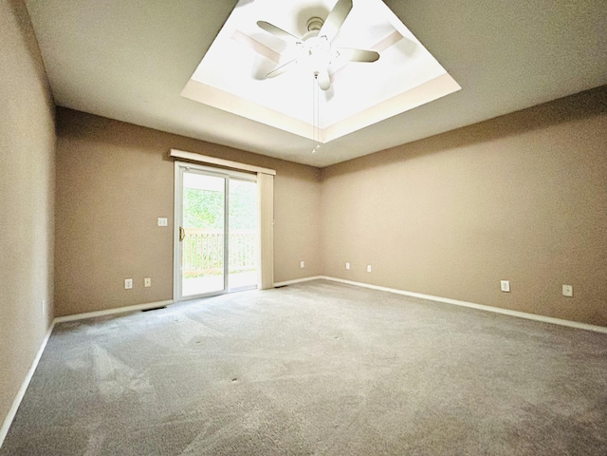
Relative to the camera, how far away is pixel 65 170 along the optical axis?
2.72m

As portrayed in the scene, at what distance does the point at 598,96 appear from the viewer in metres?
2.38

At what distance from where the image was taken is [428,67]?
2.59 metres

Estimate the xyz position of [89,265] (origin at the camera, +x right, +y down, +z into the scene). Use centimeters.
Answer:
(-251, 44, 283)

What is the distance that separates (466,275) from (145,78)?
429cm

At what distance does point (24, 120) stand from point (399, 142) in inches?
161

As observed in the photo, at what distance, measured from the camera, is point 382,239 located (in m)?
4.21

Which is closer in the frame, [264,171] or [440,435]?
[440,435]

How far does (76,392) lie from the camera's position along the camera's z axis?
148 centimetres

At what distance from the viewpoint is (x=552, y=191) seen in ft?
8.64

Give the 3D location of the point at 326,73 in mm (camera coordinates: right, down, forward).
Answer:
(241, -1600, 2502)

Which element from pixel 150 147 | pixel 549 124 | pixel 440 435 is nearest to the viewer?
pixel 440 435

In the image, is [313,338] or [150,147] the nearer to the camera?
[313,338]

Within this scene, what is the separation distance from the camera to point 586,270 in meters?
2.45

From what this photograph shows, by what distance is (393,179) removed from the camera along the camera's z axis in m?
4.06

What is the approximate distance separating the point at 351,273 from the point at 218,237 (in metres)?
2.54

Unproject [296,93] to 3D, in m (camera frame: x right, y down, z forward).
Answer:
(-0.10, -1.81, 3.25)

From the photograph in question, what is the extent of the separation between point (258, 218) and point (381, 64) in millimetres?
2837

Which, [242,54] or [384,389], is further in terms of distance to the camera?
[242,54]

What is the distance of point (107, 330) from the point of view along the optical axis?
2.44m

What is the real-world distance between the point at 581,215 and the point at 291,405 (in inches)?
131

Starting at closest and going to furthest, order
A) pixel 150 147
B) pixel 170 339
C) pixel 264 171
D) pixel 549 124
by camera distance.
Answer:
pixel 170 339 < pixel 549 124 < pixel 150 147 < pixel 264 171

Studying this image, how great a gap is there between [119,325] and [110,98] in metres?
2.40
